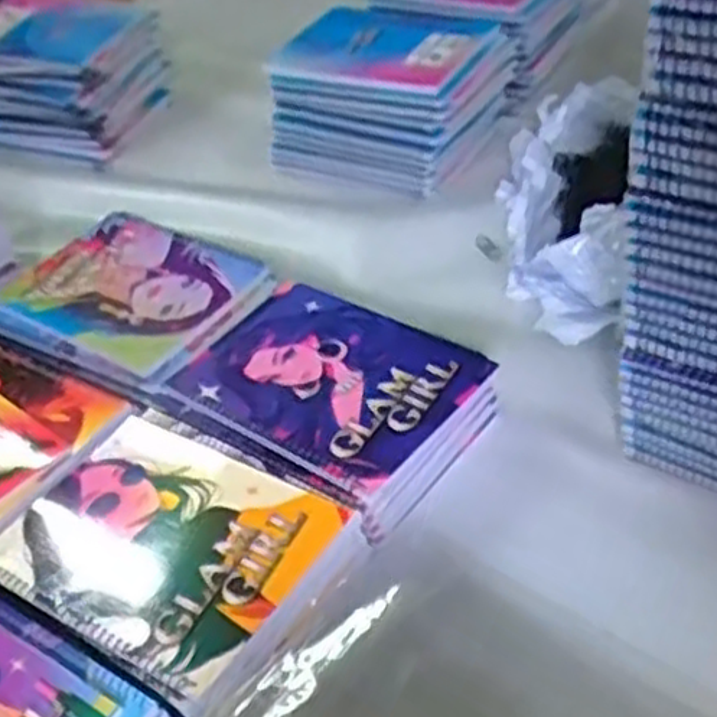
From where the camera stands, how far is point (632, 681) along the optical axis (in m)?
0.548

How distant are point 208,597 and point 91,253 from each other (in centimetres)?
40.2

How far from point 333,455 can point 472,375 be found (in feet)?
0.364

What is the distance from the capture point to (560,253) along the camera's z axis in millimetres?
790

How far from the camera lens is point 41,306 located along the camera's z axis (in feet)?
2.673

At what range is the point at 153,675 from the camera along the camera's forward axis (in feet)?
1.756

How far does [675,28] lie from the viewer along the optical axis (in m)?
0.449

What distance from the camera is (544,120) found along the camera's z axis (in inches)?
34.21

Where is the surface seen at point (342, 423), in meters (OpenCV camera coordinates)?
(-0.011, 0.044, 0.657)

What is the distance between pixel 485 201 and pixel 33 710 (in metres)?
0.594

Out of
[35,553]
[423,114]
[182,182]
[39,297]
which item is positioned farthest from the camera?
[182,182]

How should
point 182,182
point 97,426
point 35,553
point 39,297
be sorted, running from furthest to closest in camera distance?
1. point 182,182
2. point 39,297
3. point 97,426
4. point 35,553

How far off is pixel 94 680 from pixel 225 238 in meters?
0.516

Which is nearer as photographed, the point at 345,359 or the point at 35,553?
the point at 35,553

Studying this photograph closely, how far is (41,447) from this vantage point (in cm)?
69.1

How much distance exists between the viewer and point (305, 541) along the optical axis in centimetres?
58.8

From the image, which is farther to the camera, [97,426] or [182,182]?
[182,182]

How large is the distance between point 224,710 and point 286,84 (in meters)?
0.634

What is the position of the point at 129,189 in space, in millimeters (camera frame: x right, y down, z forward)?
(-248, -182, 1073)

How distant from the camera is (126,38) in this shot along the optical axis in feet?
3.590

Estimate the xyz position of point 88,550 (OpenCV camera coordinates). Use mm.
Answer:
(-168, 120, 610)

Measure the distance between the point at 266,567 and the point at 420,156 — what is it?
1.616ft
